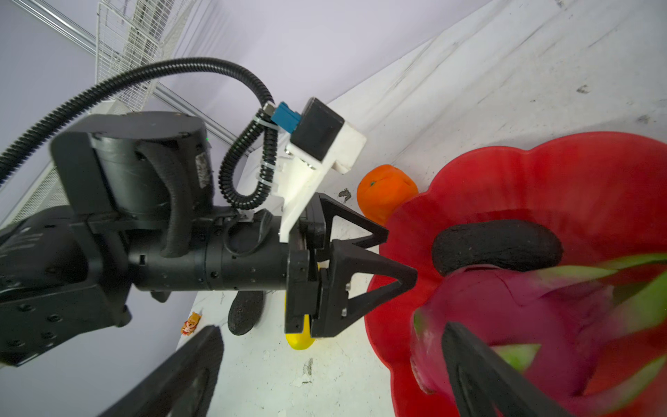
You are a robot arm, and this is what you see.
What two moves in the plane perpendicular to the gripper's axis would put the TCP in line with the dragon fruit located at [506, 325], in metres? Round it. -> 0.11 meters to the right, 0.04 meters down.
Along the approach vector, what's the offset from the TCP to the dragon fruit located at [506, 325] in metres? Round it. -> Approx. 0.03 meters.
